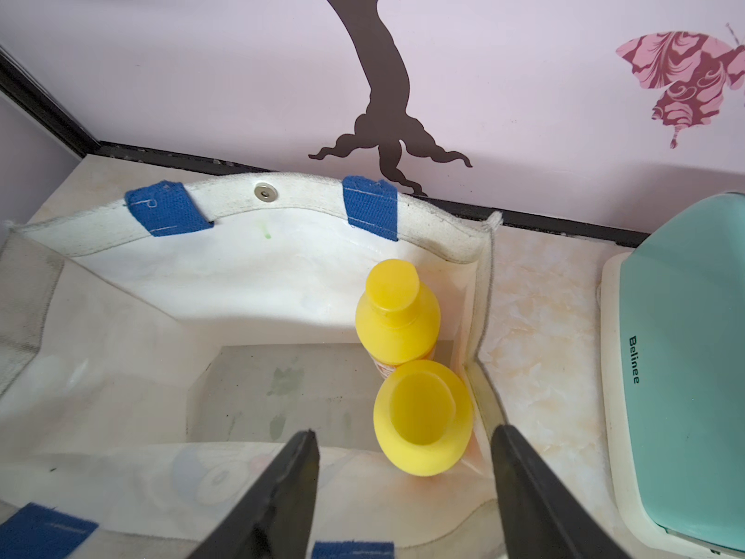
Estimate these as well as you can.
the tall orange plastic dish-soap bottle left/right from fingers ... 0.4 centimeters left
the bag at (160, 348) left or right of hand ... left
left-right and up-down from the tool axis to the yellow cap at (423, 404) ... 0.8 centimeters right and 3.3 centimeters down
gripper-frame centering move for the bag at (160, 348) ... 22.6 centimeters left and 10.1 centimeters down
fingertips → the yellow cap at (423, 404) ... 5.6 centimeters
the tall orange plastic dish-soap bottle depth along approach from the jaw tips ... 6.9 centimeters
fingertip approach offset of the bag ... 16.2 centimeters
